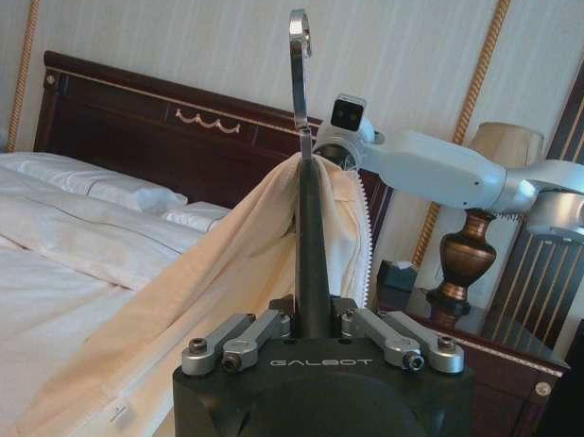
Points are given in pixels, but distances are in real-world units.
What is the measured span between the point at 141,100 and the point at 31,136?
745 millimetres

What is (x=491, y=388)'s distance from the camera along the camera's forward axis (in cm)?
122.6

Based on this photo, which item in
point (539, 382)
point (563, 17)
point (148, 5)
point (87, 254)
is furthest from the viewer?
point (148, 5)

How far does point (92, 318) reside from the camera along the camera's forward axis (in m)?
0.64

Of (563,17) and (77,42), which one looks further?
(77,42)

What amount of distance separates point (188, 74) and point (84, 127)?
64.1cm

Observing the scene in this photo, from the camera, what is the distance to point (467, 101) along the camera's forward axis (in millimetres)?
1661

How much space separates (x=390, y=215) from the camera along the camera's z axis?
68.59 inches

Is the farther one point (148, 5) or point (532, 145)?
point (148, 5)

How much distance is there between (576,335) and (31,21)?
3.14 meters

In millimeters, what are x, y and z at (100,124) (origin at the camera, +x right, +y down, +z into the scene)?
(-1011, -500, 1957)

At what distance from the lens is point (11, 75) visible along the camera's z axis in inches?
82.18

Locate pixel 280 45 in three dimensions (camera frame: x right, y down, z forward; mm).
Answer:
(-57, -834, 1797)

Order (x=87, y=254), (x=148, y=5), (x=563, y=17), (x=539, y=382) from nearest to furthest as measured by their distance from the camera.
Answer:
(x=87, y=254)
(x=539, y=382)
(x=563, y=17)
(x=148, y=5)

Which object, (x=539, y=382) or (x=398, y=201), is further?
(x=398, y=201)

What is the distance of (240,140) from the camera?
1.82 m

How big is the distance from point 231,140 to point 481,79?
1.18 metres

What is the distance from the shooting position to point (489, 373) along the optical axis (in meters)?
1.22

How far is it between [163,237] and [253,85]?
109.4 cm

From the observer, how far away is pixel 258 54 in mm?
1819

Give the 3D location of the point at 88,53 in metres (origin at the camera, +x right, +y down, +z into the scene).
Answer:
(-1.095, -0.890, 1.989)

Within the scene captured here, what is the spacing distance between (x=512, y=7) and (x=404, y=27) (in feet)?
1.48

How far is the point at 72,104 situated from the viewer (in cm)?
197.7
